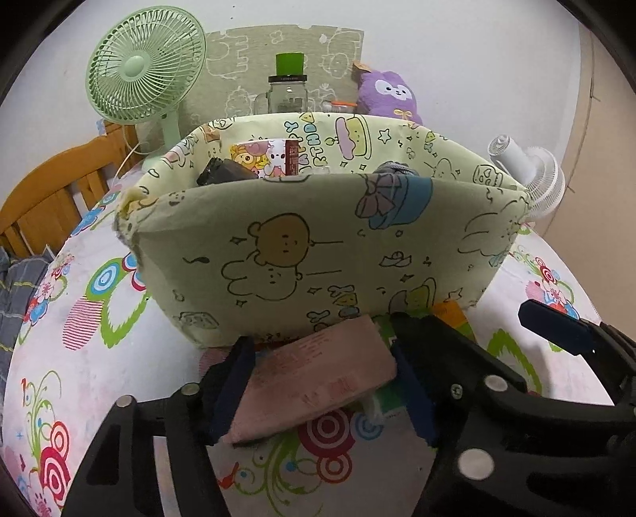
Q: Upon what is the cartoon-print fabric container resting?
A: A floral-patterned cloth
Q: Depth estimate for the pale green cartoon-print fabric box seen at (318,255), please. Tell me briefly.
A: 8.7 cm or so.
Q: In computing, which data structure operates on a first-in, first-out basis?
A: A queue
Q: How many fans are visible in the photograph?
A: Two fans
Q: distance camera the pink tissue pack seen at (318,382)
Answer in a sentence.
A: It's about 10.2 cm away.
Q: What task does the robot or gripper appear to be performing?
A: Moving packaged items at a fabric basket
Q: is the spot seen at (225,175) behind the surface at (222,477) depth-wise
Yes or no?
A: yes
